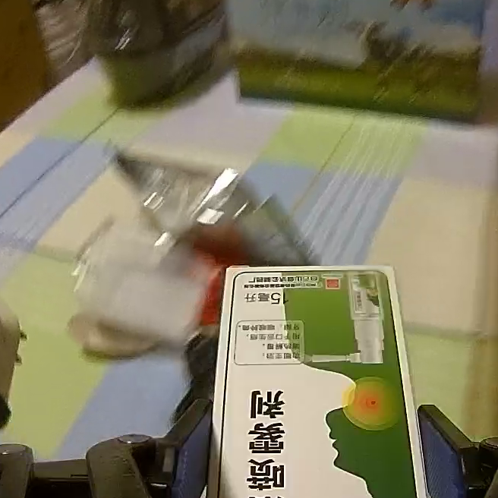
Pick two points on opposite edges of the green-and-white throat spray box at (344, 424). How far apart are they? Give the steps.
True size ≈ 4.9 cm
Endpoints: (212, 422), (417, 426)
Apparent size = sqrt((417 - 212)^2 + (426 - 422)^2) = 205 px
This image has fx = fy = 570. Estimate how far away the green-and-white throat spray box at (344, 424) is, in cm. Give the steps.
Distance from the camera = focal length * true size / apparent size = 570 * 4.9 / 205 = 13.6 cm
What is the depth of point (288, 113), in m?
0.622
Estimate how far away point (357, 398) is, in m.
0.139
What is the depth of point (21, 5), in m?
1.228
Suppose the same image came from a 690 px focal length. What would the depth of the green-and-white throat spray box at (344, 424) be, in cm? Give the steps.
Distance from the camera = focal length * true size / apparent size = 690 * 4.9 / 205 = 16.5 cm
